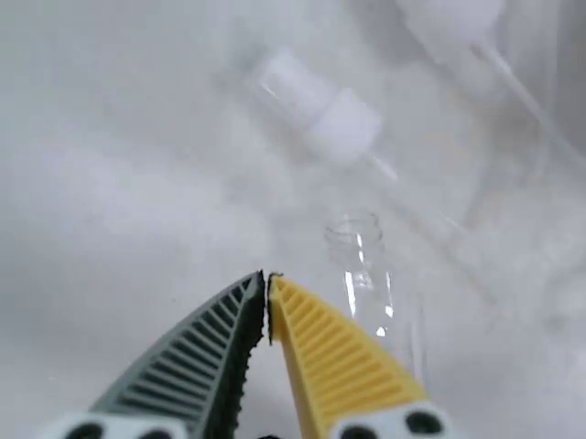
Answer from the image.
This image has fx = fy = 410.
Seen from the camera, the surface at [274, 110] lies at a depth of 16 centimeters.
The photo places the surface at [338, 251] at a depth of 18 centimeters.
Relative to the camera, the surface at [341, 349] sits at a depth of 10 centimeters.
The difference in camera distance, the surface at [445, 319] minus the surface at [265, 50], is 3 centimeters.
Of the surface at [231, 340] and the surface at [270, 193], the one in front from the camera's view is the surface at [231, 340].
